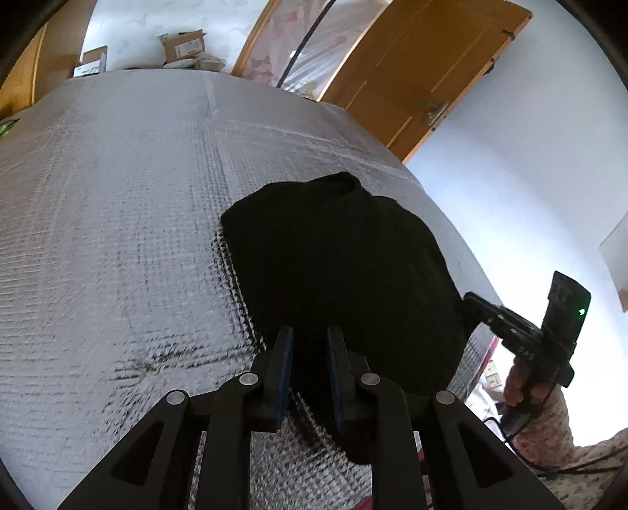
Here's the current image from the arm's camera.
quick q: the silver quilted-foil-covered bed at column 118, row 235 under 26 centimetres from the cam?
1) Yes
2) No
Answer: 1) Yes
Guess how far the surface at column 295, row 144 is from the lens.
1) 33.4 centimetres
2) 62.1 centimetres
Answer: 1) 33.4 centimetres
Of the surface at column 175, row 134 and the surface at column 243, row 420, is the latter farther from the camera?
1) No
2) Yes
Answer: 1) No
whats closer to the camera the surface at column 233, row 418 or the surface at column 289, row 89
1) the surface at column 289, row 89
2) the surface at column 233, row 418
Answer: 2) the surface at column 233, row 418
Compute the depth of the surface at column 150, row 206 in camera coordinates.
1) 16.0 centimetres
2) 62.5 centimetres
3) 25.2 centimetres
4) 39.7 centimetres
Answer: 1) 16.0 centimetres
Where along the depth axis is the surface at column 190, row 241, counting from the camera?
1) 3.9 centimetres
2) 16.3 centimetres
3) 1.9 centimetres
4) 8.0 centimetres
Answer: 2) 16.3 centimetres
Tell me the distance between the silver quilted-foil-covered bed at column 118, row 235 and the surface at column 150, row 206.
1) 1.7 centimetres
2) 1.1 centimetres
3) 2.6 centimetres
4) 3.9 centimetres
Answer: 4) 3.9 centimetres
